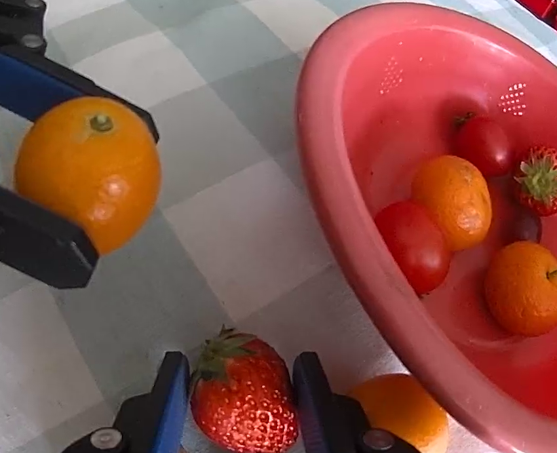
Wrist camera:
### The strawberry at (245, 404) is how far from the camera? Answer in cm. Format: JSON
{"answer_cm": 10.3}

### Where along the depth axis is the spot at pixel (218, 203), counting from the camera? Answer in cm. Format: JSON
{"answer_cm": 16.0}

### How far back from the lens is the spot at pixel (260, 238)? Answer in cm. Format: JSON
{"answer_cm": 15.6}

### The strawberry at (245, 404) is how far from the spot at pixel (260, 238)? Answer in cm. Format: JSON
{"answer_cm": 6.9}

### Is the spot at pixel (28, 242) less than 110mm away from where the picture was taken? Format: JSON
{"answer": true}

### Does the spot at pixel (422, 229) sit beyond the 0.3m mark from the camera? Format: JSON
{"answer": false}

